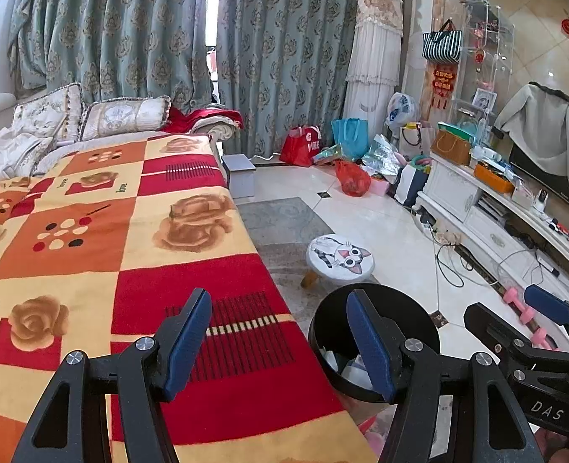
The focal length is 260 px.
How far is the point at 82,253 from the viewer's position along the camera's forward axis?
1.182 feet

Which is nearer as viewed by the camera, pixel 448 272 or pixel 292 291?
pixel 292 291

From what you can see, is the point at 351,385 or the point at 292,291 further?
the point at 292,291

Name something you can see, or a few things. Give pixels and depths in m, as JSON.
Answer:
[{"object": "black bin", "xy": [333, 323], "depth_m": 0.401}]

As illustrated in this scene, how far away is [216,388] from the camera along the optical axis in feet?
0.756

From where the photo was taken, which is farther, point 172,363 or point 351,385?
point 351,385

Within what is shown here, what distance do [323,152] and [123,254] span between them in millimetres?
2030

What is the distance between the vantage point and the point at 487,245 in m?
1.189

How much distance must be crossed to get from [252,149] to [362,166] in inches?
38.19

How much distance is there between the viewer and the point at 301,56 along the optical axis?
6.199 feet

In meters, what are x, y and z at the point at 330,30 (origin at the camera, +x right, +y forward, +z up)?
(0.432, 1.808, 1.828)

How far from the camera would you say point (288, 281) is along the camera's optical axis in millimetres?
1055

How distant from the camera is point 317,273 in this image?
3.018 ft

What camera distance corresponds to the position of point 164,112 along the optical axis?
4.639 feet

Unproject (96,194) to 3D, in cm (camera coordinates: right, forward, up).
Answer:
(-48.2, 53.3, 9.7)

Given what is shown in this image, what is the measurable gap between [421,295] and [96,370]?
1241 millimetres

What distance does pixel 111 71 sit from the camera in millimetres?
1277

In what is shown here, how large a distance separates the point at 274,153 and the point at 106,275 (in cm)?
215.8
